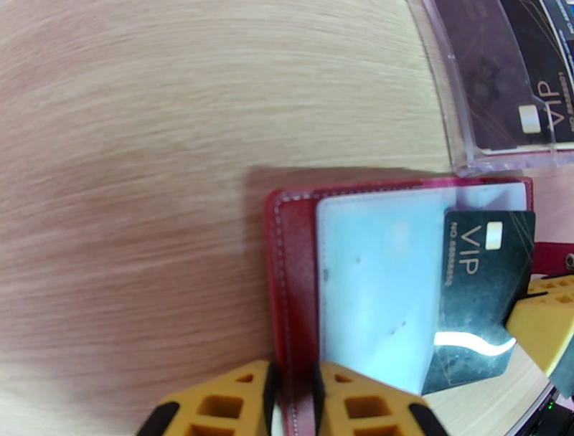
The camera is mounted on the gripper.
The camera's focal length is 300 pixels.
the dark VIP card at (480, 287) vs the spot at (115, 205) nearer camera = the spot at (115, 205)
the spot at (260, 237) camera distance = 88 millimetres
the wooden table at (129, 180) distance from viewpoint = 74 millimetres
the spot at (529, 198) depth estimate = 118 millimetres
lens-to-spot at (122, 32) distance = 66 millimetres
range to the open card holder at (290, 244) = 83 millimetres
